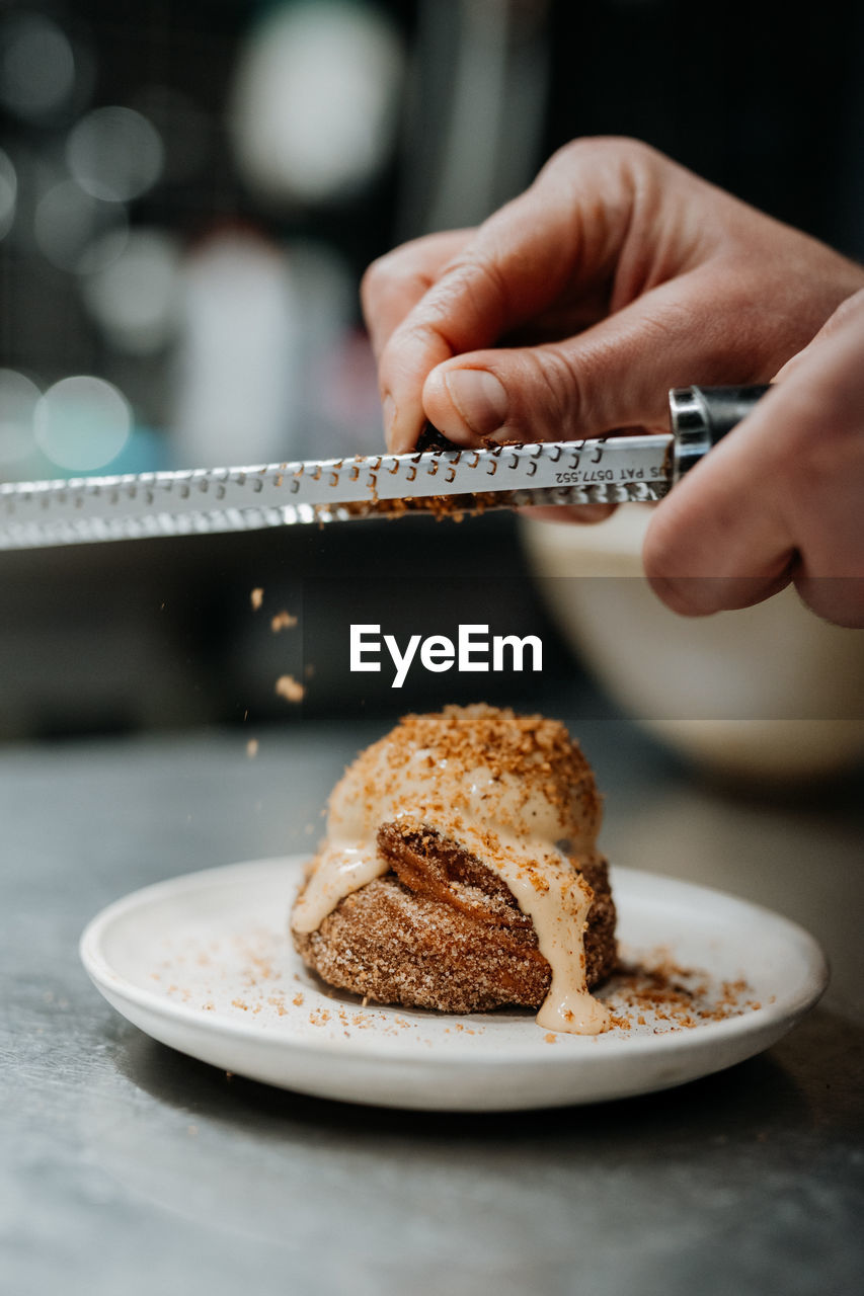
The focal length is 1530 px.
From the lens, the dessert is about 14.5in away.
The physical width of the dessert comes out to 3.2in.
